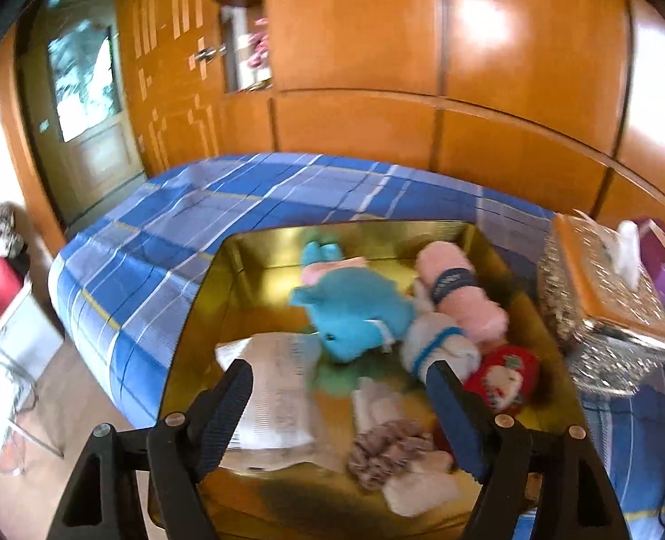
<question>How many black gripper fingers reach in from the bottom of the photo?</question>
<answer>There are two black gripper fingers.</answer>
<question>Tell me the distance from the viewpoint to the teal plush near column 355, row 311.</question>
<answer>6.9 inches</answer>
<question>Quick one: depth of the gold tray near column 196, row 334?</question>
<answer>8.1 inches</answer>
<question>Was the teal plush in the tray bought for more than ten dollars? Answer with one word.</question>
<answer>Unknown</answer>
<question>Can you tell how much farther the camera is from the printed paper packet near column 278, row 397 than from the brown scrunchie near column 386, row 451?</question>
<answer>1.1 inches</answer>
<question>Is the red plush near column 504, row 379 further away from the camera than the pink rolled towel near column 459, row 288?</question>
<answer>no</answer>
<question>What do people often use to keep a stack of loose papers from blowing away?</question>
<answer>A paperweight</answer>
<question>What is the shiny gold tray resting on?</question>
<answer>The tray is resting on a blue plaid cloth.</answer>
